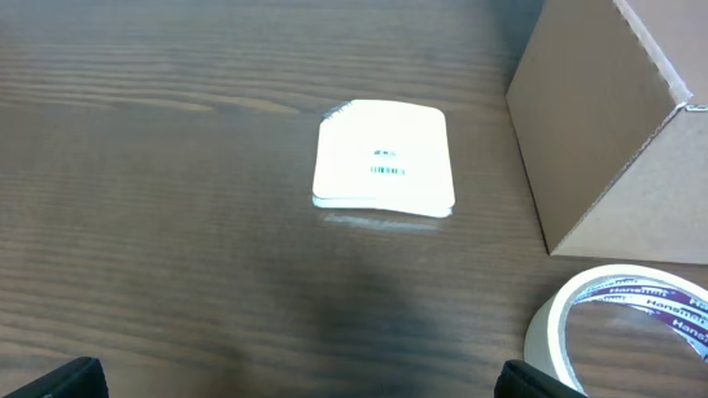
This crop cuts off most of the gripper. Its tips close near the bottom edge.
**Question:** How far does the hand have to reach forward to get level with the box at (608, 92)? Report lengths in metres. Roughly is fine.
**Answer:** approximately 0.12 metres

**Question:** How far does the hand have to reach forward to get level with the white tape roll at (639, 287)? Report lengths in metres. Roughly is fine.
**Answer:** approximately 0.09 metres

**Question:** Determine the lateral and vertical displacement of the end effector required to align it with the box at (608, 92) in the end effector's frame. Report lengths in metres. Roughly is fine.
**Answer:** 0.13 metres right, 0.05 metres up

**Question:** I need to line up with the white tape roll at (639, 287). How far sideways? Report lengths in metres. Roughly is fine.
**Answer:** 0.16 metres right

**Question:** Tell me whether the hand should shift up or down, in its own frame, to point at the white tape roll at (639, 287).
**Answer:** down

